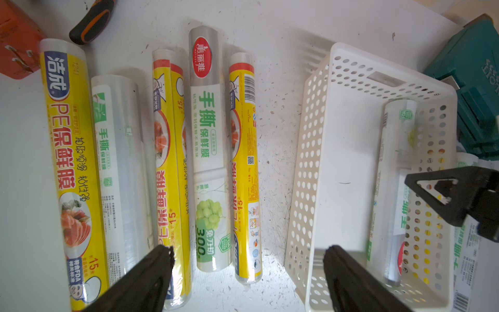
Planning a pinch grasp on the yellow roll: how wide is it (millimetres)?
36
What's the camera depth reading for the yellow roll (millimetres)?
246
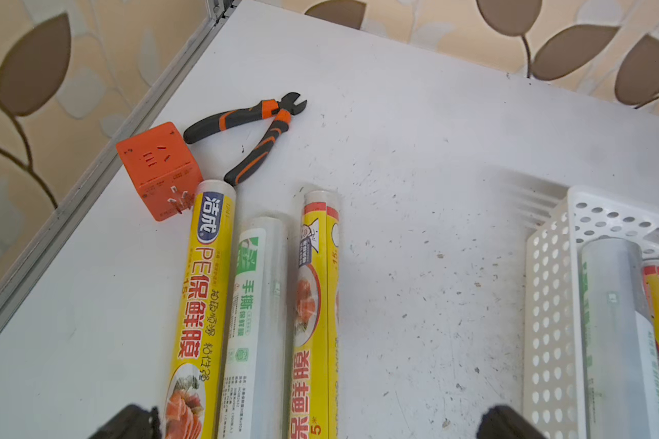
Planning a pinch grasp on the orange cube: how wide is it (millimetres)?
58
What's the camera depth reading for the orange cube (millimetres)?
322
